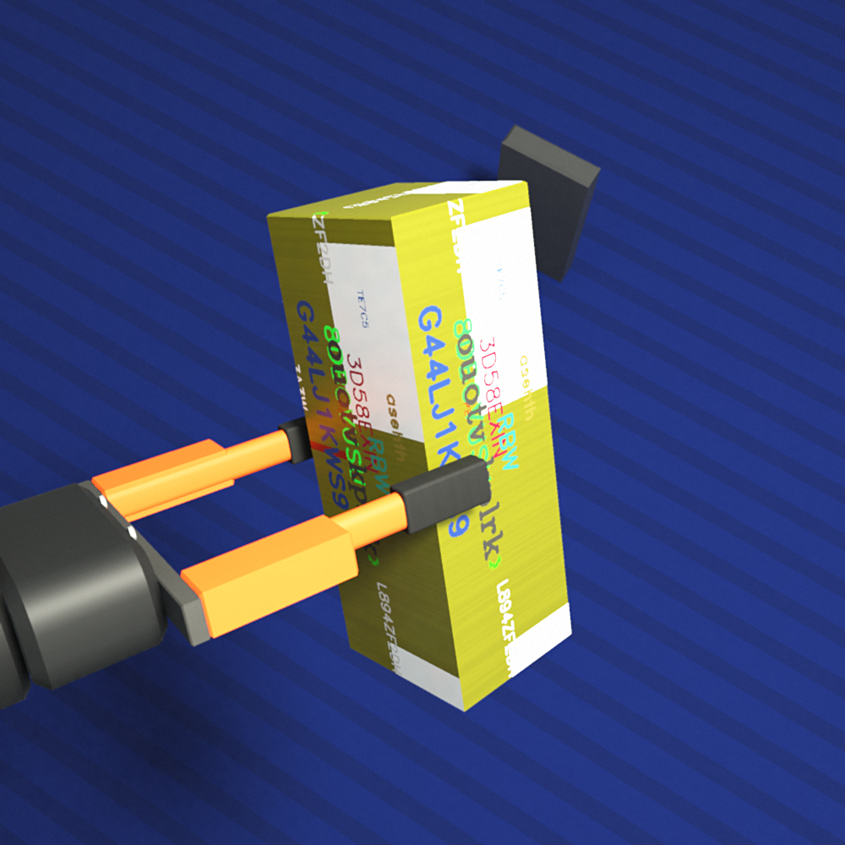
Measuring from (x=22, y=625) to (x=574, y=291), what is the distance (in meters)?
1.222

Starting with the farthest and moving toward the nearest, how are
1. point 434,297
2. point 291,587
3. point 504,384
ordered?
point 504,384, point 434,297, point 291,587

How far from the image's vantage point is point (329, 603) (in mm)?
1272

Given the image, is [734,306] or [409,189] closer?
[409,189]

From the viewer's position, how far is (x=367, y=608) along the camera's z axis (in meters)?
0.395

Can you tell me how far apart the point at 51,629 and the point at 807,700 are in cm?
117.5

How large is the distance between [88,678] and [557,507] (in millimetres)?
1037

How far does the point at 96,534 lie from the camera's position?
0.963 ft

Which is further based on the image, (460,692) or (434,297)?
(460,692)

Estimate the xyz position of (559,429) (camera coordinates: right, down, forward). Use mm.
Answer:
(195, 10, 1345)

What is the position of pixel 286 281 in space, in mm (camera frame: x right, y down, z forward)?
(-51, -53, 356)

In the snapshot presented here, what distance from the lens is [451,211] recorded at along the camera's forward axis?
1.037 feet

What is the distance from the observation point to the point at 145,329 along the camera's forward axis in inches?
55.04

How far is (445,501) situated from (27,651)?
13.8 centimetres

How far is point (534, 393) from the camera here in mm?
361

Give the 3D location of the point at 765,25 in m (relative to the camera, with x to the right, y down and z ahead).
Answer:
(0.564, -0.653, 1.559)

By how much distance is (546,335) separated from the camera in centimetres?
139.0

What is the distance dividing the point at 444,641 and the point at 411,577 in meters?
0.027

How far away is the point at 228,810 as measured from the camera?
119.2 centimetres

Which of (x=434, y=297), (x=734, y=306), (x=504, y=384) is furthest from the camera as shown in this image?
(x=734, y=306)

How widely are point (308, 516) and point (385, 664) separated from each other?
0.921m

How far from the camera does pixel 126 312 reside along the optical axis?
4.617ft

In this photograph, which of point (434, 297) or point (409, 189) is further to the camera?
point (409, 189)
